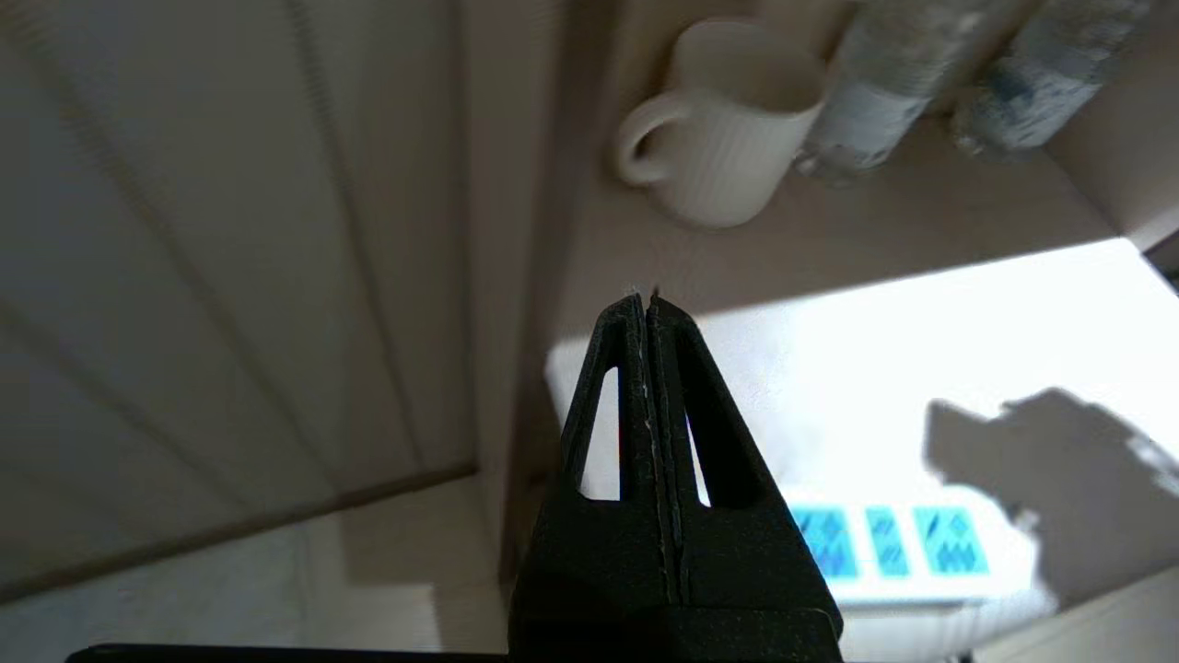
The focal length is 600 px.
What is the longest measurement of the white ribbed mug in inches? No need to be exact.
5in
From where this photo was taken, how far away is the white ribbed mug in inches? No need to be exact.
14in
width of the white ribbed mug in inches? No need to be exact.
4in
